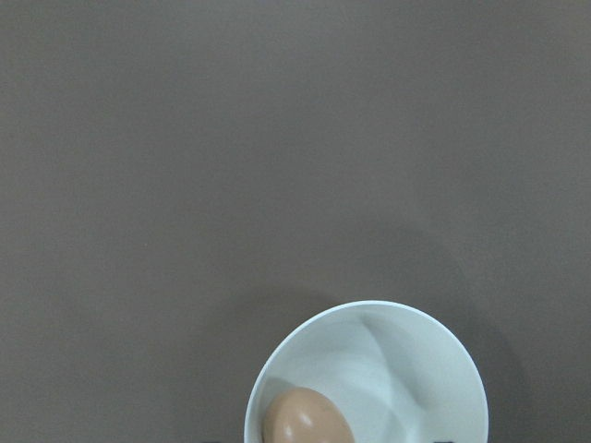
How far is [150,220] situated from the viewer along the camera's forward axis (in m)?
0.24

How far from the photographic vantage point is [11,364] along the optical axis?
0.747 ft

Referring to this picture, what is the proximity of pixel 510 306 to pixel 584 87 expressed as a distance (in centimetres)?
16.0

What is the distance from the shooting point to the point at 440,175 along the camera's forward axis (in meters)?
0.27

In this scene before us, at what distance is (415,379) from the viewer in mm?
253

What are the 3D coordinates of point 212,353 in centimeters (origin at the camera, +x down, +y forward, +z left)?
(7.4, 24.4, 4.7)

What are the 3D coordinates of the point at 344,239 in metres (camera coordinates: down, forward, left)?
(0.009, 0.260, -0.030)

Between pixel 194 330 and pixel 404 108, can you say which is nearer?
pixel 194 330

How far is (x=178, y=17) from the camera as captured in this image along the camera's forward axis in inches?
10.02

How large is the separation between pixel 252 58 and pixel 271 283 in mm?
136

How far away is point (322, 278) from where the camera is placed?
256 millimetres

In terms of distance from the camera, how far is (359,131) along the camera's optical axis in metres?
0.27

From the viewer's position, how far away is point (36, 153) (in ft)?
0.78

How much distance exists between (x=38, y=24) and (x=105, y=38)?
37mm

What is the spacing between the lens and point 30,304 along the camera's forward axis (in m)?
0.23

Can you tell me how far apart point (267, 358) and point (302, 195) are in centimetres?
9.8

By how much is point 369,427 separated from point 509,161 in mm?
189

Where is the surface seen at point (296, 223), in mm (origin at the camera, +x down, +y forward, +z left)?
(0, 256, -1)

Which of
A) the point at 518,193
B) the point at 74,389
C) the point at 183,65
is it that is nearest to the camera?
the point at 74,389

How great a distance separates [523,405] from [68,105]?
1.072ft

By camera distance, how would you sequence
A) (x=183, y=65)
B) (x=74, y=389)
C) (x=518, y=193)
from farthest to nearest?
(x=518, y=193), (x=183, y=65), (x=74, y=389)

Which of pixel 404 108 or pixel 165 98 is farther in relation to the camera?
pixel 404 108

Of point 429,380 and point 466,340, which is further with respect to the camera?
point 466,340
